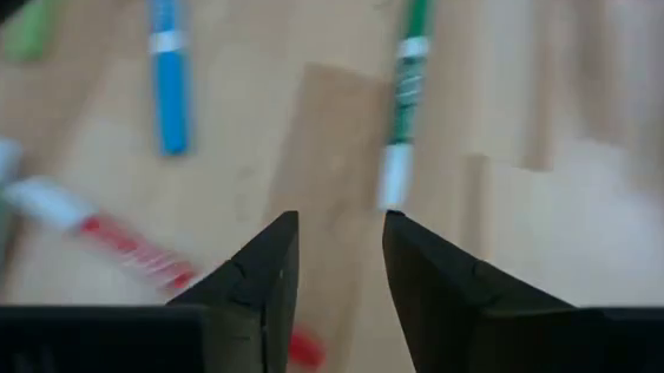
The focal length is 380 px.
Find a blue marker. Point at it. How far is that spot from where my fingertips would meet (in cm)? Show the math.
Where the fingertips would meet: at (344, 231), depth ≈ 11.0 cm
Blue marker: at (171, 65), depth ≈ 17.2 cm
Ahead = object depth - fingertip depth = 17.2 - 11.0 = 6.2 cm
Right of the fingertips ≈ -7.2 cm
Down from the fingertips ≈ -6.4 cm
Distance = √(ahead² + right² + down²) = √(6.2² + (-7.2)² + (-6.4)²) = 11.5 cm
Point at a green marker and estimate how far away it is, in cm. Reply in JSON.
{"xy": [415, 44], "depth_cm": 19.3}
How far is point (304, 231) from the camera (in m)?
0.165
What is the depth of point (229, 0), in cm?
19.5
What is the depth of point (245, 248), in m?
0.080
